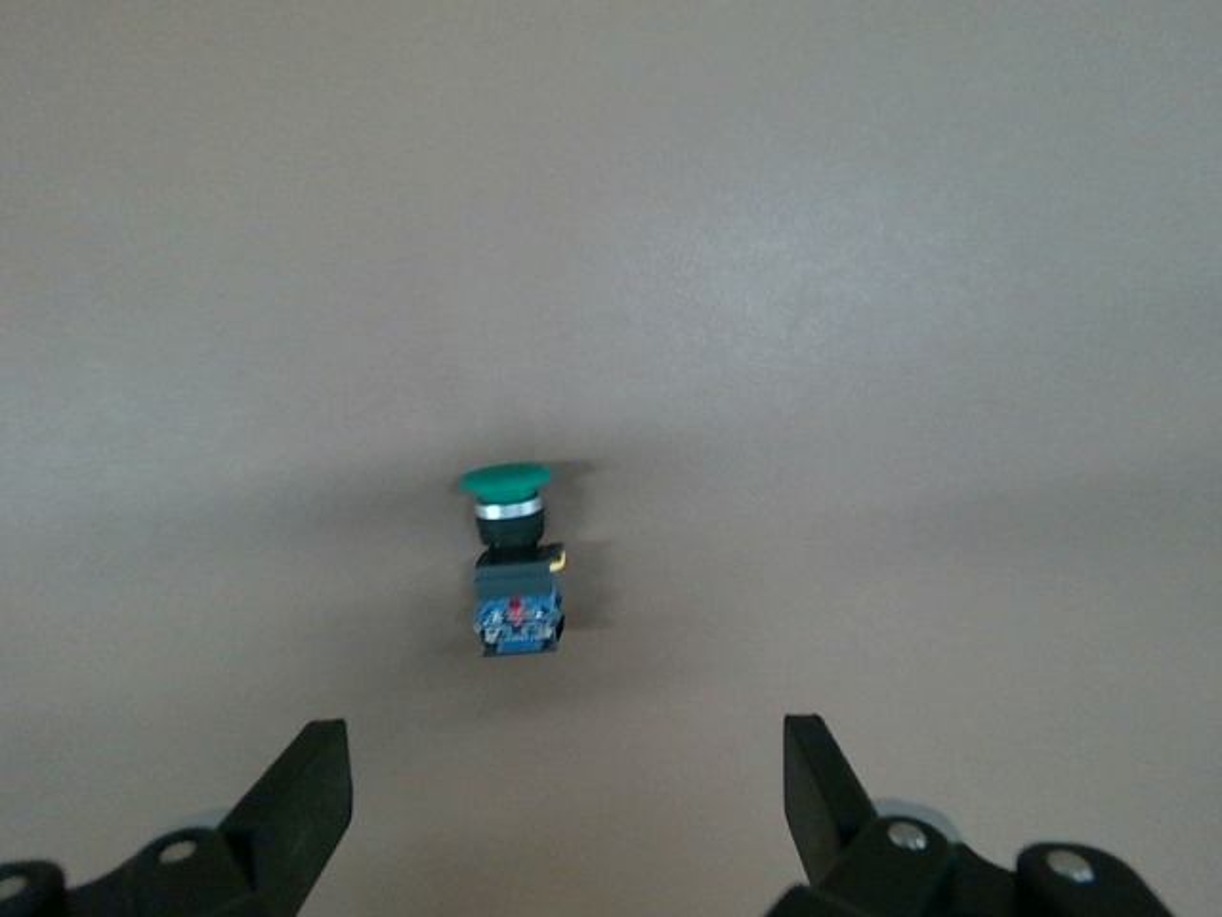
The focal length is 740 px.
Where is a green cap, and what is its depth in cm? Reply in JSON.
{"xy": [499, 486], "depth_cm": 31.0}
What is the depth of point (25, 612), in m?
0.35
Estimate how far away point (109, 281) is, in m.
0.33
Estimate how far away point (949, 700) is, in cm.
34.0
